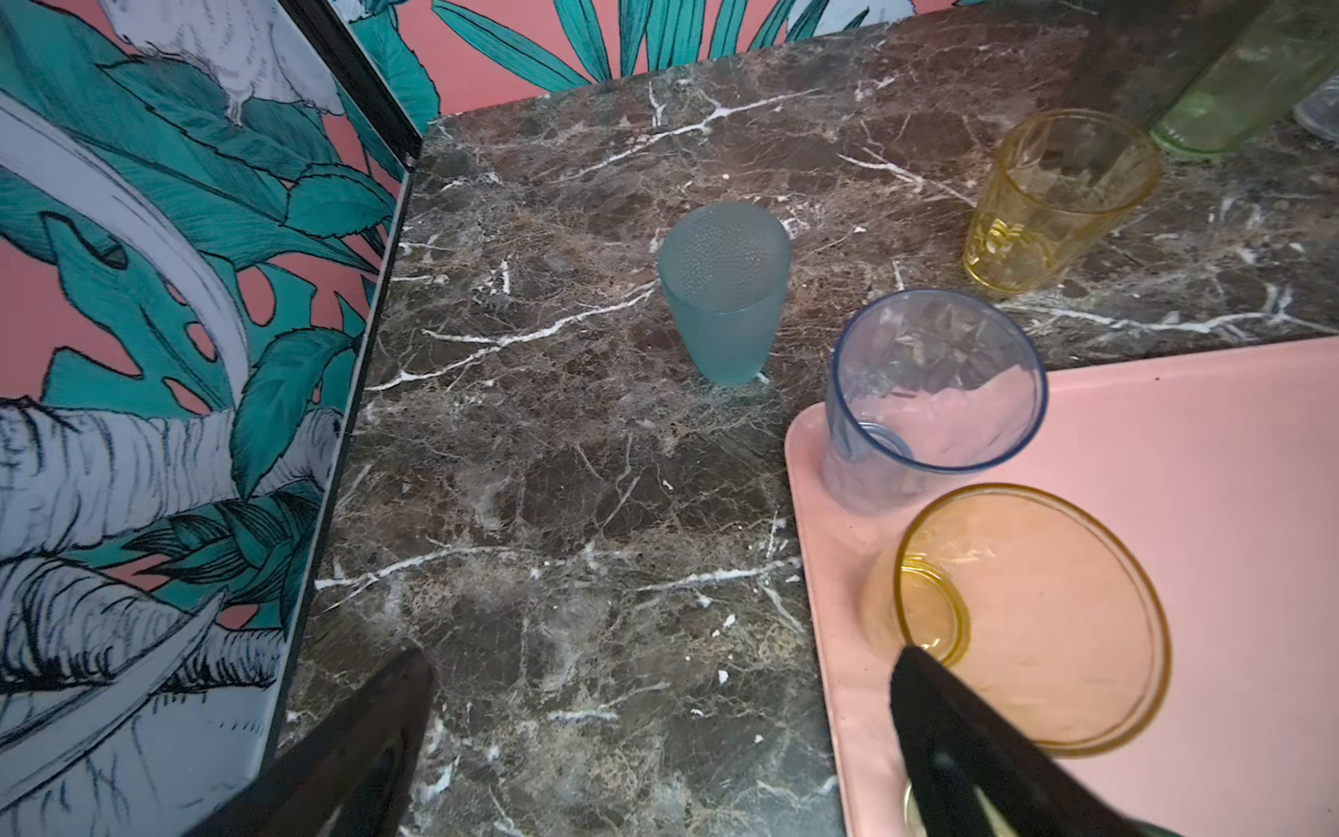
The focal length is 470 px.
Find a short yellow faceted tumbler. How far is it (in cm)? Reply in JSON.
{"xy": [1076, 161], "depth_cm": 31.8}
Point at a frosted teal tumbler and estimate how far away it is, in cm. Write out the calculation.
Position in the image: (722, 266)
Endpoints: (664, 288), (784, 298)
Apparent size = sqrt((784 - 664)^2 + (298 - 288)^2) = 120 px
True size ≈ 7.0 cm
Distance = focal length * true size / apparent size = 470 * 7.0 / 120 = 27.4 cm
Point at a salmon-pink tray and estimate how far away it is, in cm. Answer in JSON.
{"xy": [1192, 446], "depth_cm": 29.5}
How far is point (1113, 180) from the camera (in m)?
0.303
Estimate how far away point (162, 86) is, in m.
0.352
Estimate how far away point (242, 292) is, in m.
0.397
